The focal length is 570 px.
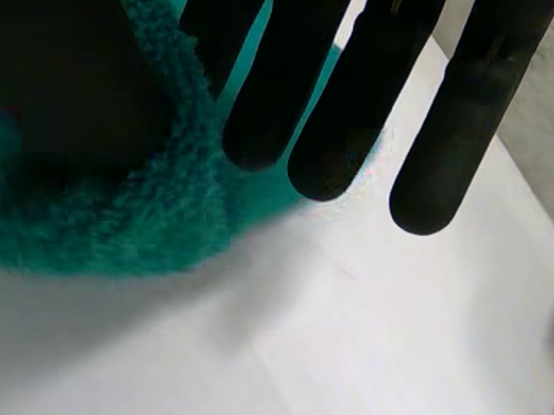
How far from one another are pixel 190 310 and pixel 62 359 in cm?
4.2

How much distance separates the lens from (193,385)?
0.472ft

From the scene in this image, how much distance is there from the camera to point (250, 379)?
0.525ft

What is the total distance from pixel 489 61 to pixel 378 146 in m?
0.206

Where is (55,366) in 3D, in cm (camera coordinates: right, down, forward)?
(-4.7, 3.4, 11.9)

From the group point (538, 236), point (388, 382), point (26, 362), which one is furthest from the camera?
point (538, 236)

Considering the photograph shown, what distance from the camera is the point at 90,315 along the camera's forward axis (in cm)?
13.2

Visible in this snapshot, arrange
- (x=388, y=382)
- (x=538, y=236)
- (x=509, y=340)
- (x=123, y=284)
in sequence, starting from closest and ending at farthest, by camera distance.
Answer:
1. (x=123, y=284)
2. (x=388, y=382)
3. (x=509, y=340)
4. (x=538, y=236)

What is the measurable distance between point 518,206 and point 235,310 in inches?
17.22

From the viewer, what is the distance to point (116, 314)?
137 mm

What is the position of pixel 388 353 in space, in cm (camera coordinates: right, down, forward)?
(4.3, 5.7, 22.4)

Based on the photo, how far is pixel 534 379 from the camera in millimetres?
329

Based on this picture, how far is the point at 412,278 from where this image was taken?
0.274 metres

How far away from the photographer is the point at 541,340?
37.6 centimetres

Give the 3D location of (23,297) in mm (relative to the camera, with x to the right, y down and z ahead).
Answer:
(-55, 19, 121)

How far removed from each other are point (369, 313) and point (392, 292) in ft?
0.088

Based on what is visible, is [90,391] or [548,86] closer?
[90,391]

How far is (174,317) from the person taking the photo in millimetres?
151

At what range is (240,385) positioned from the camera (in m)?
0.156

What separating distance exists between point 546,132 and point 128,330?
0.586 metres

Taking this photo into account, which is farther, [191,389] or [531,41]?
[191,389]

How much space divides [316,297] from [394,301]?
57 millimetres

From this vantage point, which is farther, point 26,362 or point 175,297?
point 175,297
